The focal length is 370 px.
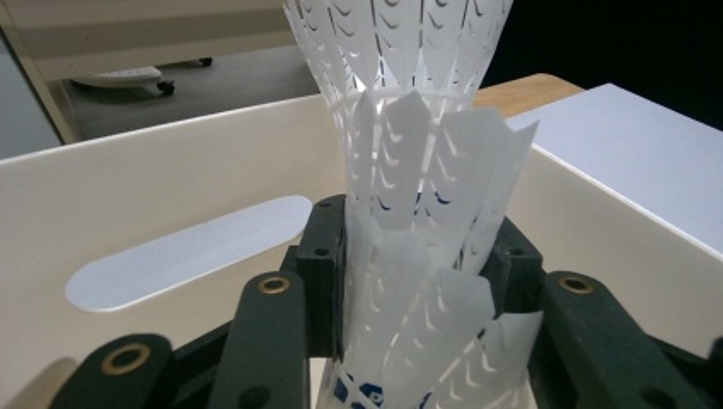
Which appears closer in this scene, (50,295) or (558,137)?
(50,295)

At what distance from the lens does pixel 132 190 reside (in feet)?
0.342

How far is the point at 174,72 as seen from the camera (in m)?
1.772

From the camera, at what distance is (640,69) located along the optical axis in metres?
1.061

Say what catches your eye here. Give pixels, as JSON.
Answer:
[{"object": "sleeve", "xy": [413, 120]}]

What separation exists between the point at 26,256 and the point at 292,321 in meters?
0.085

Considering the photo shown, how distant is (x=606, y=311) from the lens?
0.204 feet

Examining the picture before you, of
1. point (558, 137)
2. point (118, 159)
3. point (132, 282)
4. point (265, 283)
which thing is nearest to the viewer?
point (265, 283)

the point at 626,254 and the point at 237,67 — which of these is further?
the point at 237,67

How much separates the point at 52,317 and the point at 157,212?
4.5cm

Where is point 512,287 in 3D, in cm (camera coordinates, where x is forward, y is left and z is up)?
(7.7, -3.2, -1.7)

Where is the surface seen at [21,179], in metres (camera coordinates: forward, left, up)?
(0.087, 0.081, 0.006)

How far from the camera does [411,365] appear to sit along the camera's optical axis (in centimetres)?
7.3

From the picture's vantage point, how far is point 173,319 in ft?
0.458

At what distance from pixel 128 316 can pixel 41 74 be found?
1241mm

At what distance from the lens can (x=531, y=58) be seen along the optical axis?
134.0 cm

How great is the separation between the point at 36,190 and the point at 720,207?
1.659ft

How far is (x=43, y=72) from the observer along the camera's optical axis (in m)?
1.000
